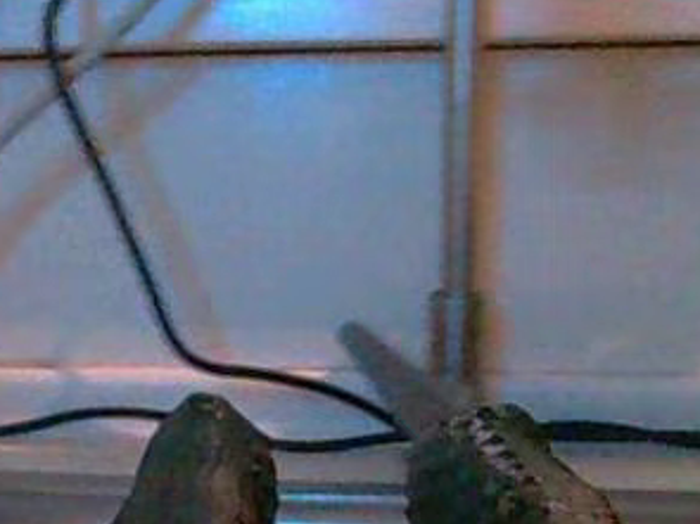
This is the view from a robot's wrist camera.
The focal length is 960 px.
<question>For this image, determine the depth of pixel (594, 430). (in inches)</question>
<answer>Around 19.1 in.</answer>
<question>checking depth order, pixel (471, 226) or pixel (131, 501) nearer the camera?</question>
<answer>Pixel (131, 501).</answer>
<question>What's the depth of pixel (653, 164) in this frame, in inches?</question>
<answer>Around 18.5 in.</answer>
<question>What depth would a depth sensor at the camera report for pixel (157, 197), in inches?</question>
<answer>Around 18.9 in.</answer>
<question>From the camera, how far is pixel (202, 110), in inches?</question>
<answer>Around 18.7 in.</answer>
